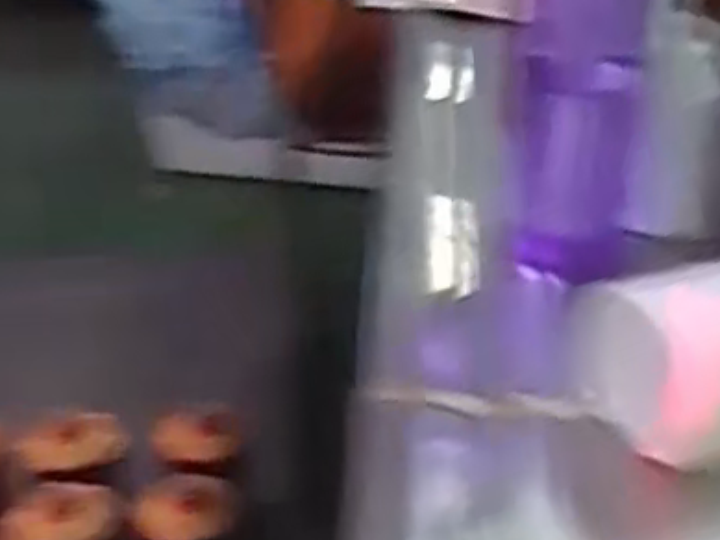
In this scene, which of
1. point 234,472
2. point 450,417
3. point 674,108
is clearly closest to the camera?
point 450,417

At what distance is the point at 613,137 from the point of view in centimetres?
63.0

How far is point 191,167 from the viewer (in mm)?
2383

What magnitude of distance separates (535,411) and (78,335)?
4.900 feet

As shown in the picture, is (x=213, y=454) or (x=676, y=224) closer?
(x=676, y=224)

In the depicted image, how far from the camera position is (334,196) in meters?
2.19

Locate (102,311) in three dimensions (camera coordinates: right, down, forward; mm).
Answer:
(-405, 66, 1844)

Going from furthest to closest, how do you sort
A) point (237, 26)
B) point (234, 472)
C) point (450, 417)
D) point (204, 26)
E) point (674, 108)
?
point (237, 26) → point (204, 26) → point (234, 472) → point (674, 108) → point (450, 417)

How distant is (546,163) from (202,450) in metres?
0.61

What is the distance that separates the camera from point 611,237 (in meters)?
0.65

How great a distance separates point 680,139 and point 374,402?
24.8cm

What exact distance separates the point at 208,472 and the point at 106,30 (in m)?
0.47

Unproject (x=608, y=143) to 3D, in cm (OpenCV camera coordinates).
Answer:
(13.8, -7.0, 63.3)

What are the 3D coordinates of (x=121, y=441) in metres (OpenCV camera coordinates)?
(-0.241, 0.173, 1.182)

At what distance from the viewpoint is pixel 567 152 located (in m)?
0.64

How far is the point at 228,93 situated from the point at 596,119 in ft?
3.04

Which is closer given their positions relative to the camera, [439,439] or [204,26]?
[439,439]

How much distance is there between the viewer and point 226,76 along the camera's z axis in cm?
145.2

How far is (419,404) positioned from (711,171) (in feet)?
0.80

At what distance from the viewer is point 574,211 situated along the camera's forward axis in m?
0.67

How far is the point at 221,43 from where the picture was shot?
137.5 cm

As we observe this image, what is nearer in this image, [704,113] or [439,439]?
[439,439]

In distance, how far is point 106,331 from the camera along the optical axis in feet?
6.12
